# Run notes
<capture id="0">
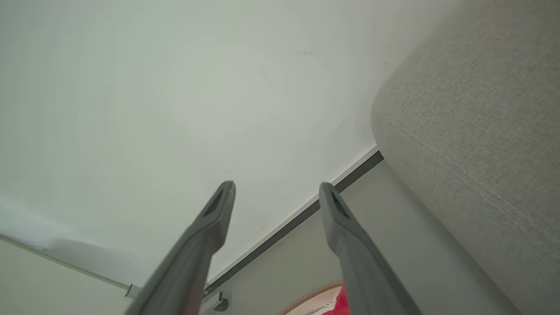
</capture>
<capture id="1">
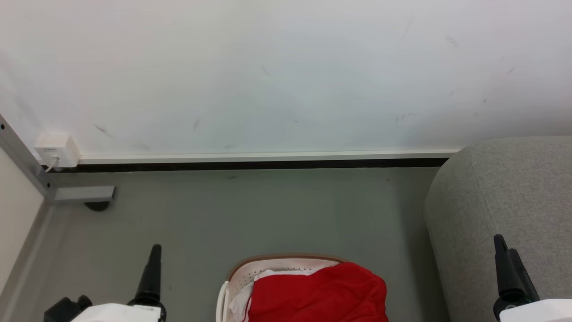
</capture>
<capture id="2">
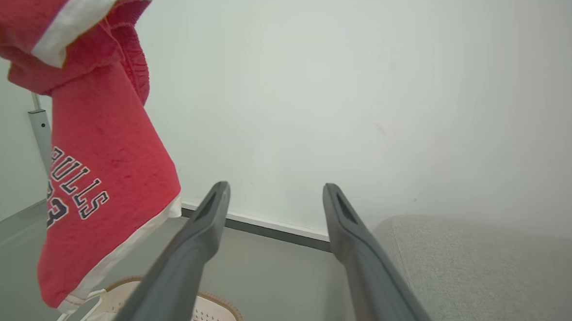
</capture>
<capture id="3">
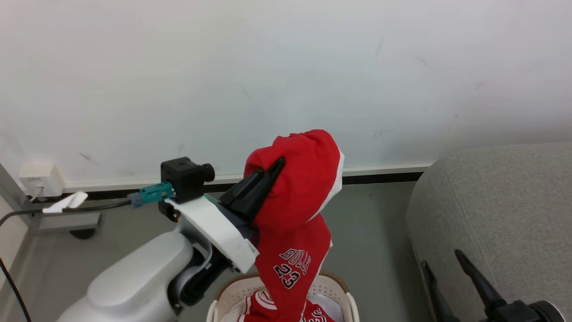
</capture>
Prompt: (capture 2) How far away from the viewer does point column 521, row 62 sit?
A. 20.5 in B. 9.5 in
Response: A

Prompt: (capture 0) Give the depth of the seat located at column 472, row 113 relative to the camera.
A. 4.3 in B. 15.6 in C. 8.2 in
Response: C

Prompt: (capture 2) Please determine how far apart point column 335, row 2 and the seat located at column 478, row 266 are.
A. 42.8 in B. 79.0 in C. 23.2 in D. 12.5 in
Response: C

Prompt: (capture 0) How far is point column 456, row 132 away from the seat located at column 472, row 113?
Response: 0.9 in

